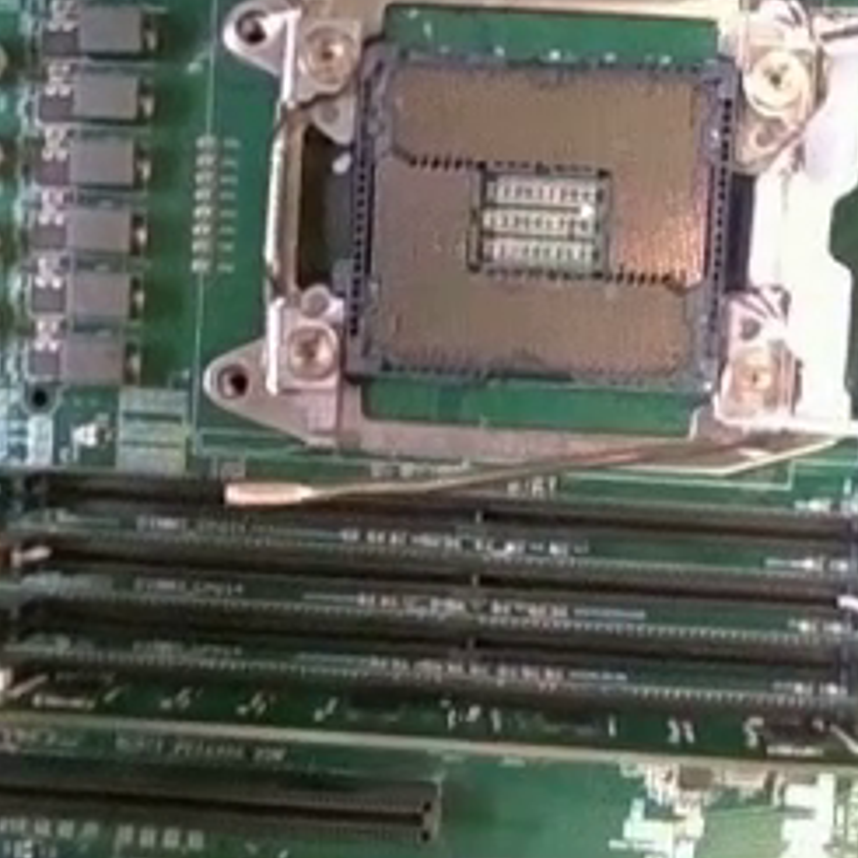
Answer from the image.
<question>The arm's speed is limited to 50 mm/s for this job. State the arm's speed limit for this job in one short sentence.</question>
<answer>The arm's speed limit is 50 mm/s.</answer>
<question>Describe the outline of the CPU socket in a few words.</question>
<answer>Roughly square</answer>
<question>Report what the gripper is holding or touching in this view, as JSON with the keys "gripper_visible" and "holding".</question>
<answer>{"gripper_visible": false, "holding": null}</answer>
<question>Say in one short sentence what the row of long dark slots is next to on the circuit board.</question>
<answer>The long dark slots are next to the CPU socket, just below it in the view.</answer>
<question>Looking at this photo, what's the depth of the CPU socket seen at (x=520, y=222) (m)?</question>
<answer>0.218</answer>
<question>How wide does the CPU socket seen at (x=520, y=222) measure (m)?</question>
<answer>0.058</answer>
